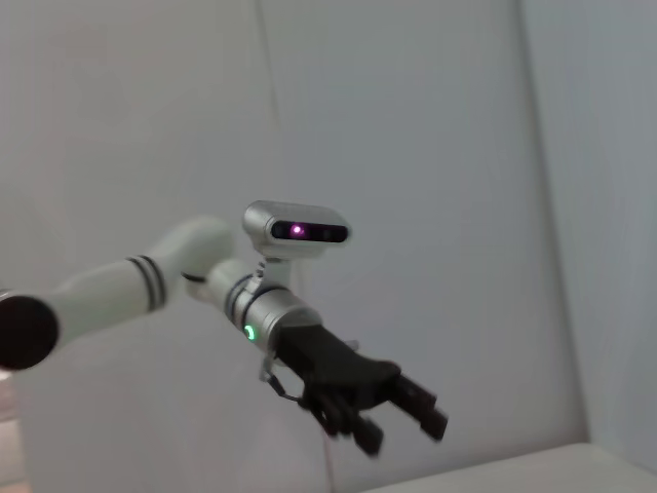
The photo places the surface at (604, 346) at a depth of 0.863 m.
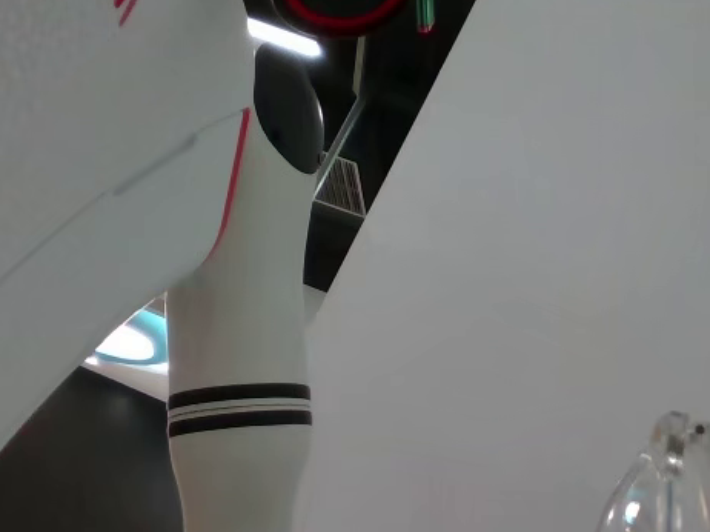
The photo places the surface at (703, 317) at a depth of 0.787 m.
